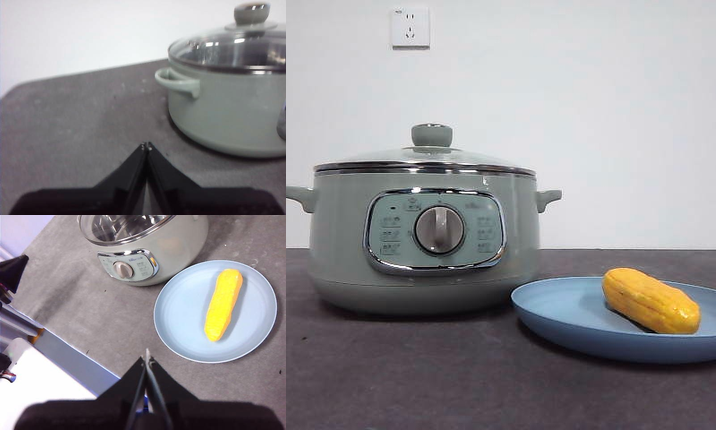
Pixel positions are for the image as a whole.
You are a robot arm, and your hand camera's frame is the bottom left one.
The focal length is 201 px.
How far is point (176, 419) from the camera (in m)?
0.061
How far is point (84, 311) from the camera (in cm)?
48.9
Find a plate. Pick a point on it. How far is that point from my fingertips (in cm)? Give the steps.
Where the fingertips would meet: pixel (146, 360), depth ≈ 13.4 cm
Plate: pixel (178, 322), depth ≈ 37.4 cm
Ahead = object depth - fingertip depth = 37.4 - 13.4 = 24.0 cm
Right of the fingertips ≈ 6.0 cm
Down from the fingertips ≈ -2.5 cm
Straight-line distance = √(ahead² + right² + down²) = √(24.0² + 6.0² + (-2.5)²) = 24.9 cm
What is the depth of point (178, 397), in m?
0.081
